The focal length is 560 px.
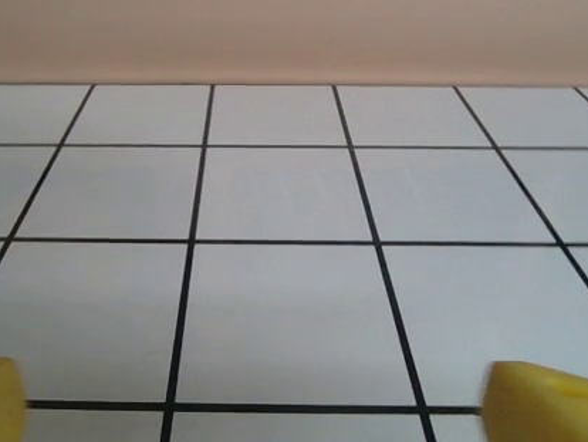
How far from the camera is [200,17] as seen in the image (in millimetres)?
464

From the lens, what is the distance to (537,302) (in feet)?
0.92

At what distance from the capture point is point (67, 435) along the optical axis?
0.21 meters

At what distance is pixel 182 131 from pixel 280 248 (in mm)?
141

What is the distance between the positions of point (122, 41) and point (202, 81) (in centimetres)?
7.8

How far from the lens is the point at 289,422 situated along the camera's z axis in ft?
0.73

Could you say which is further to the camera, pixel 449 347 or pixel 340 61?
pixel 340 61

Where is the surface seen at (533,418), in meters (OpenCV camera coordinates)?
(0.033, 0.028, 0.084)

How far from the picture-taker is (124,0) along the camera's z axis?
1.475 feet

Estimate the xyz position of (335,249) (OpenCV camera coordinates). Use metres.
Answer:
(0.022, 0.015, 0.303)

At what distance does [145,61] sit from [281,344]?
0.33 meters

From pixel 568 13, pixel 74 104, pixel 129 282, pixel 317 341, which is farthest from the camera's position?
pixel 568 13

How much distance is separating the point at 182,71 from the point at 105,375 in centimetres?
32.8

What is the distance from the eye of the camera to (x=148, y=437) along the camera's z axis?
0.695 ft

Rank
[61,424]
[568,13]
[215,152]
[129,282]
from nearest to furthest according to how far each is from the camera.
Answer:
1. [61,424]
2. [129,282]
3. [215,152]
4. [568,13]

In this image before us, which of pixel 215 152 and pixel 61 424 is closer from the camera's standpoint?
pixel 61 424

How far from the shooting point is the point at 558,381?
86 mm

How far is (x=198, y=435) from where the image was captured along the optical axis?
8.43 inches

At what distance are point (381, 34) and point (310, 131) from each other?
0.14m

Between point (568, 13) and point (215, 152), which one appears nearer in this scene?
point (215, 152)

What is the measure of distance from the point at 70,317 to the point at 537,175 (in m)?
0.29

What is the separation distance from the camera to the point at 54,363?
0.23m

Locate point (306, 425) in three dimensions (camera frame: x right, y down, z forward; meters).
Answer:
(0.004, 0.078, 0.221)
